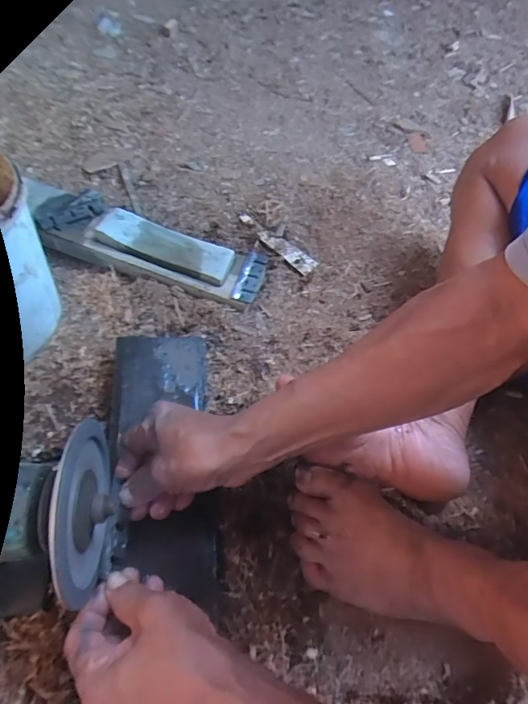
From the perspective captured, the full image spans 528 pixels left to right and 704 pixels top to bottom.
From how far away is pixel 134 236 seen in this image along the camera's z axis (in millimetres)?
584

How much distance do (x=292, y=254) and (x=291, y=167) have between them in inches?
8.65

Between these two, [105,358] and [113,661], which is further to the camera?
[105,358]

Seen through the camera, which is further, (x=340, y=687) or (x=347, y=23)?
(x=347, y=23)

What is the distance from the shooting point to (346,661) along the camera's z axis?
16.18 inches

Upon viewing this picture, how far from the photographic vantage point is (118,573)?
34.8 cm

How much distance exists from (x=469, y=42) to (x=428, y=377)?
105.3 centimetres

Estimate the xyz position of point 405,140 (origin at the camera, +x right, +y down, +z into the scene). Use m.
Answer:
(0.255, -0.382, 0.819)

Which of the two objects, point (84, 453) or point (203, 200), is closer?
point (84, 453)

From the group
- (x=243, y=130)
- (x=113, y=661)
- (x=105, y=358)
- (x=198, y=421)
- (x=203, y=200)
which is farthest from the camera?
(x=243, y=130)

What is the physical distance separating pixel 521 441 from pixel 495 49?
3.042 feet

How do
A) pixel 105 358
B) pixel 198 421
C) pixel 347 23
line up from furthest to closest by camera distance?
pixel 347 23, pixel 105 358, pixel 198 421

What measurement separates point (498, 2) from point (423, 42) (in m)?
0.275

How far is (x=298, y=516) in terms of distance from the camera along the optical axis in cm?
44.7

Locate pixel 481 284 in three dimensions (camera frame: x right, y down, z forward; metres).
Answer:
(0.145, -0.045, 0.302)

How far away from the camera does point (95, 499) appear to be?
0.320 metres

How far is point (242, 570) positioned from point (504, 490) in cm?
30.4

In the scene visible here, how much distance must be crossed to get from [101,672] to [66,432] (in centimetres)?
24.2

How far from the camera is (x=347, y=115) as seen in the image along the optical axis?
0.858 metres

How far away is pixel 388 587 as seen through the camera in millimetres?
408

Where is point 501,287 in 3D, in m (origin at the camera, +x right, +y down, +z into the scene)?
(0.154, -0.042, 0.294)

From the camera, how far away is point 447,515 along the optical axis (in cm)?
46.8

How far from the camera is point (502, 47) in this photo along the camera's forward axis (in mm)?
1004
